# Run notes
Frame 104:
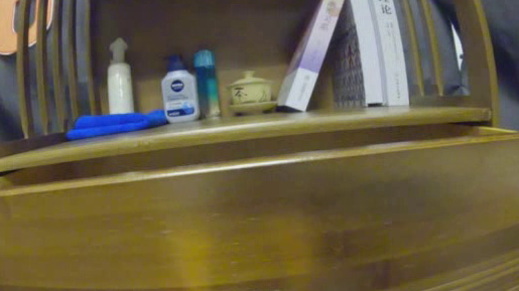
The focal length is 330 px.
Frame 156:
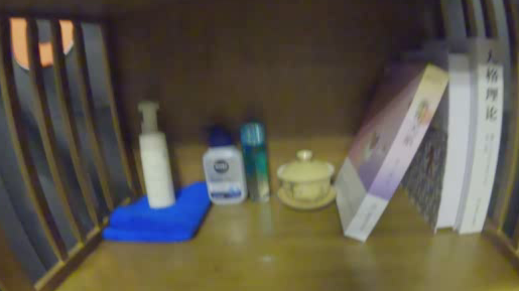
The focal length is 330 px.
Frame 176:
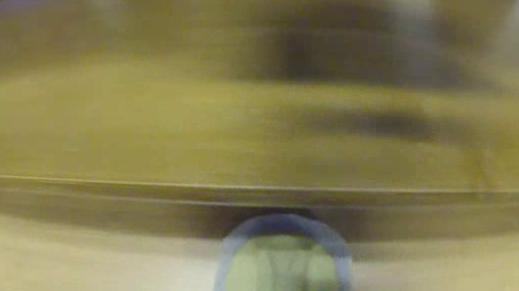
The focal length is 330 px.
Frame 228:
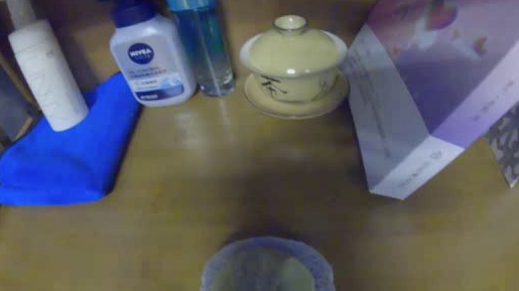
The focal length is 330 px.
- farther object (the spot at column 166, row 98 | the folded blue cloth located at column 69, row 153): The spot at column 166, row 98.
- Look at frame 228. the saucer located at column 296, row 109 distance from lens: 24.7 cm.
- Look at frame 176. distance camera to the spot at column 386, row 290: 15.6 cm.
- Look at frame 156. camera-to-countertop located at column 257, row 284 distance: 29.4 cm.
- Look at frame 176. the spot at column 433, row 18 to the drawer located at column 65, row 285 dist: 26.1 cm.
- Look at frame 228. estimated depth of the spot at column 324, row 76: 22.6 cm.
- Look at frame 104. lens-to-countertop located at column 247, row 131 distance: 26.0 cm.
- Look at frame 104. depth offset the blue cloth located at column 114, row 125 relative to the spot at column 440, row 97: 8.7 cm.
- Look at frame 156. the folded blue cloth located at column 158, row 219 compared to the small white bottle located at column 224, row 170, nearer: The folded blue cloth.
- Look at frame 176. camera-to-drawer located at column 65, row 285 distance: 16.0 cm.
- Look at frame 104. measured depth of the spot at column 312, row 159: 12.6 cm.
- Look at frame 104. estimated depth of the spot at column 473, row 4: 25.0 cm.
